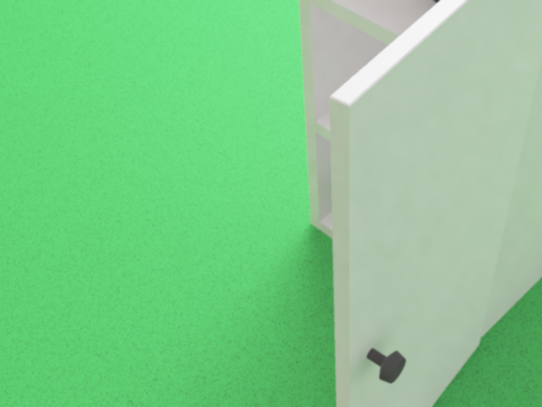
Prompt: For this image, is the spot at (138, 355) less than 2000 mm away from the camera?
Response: yes

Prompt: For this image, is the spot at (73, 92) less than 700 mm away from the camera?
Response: no

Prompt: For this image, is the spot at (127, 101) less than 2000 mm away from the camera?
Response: yes

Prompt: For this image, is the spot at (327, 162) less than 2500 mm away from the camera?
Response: yes

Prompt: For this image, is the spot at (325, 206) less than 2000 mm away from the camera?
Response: yes

